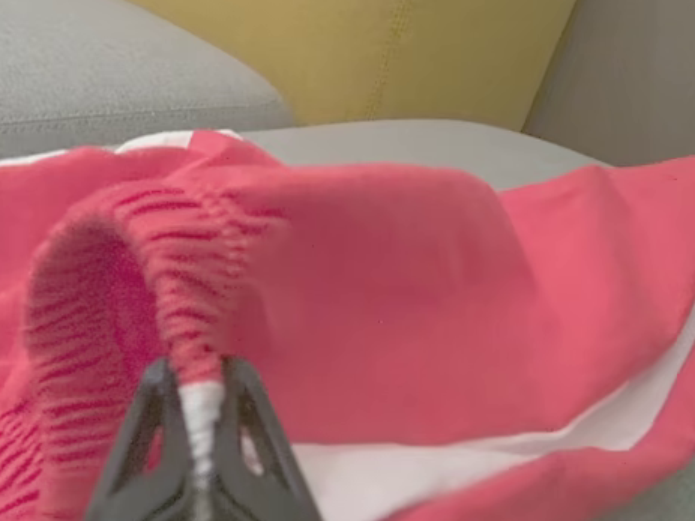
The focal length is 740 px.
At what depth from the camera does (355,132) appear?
0.567 m

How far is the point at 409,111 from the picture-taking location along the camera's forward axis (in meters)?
0.768

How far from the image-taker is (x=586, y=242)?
0.263 metres

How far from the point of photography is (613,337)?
23.2 cm

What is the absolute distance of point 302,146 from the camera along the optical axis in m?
0.502

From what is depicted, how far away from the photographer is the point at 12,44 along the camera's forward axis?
0.555m

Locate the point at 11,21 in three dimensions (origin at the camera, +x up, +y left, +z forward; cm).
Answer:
(20.1, 27.8, 58.8)

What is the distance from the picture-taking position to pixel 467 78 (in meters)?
0.801

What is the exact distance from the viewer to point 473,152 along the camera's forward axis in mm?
568

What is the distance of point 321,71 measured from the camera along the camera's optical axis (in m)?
0.752
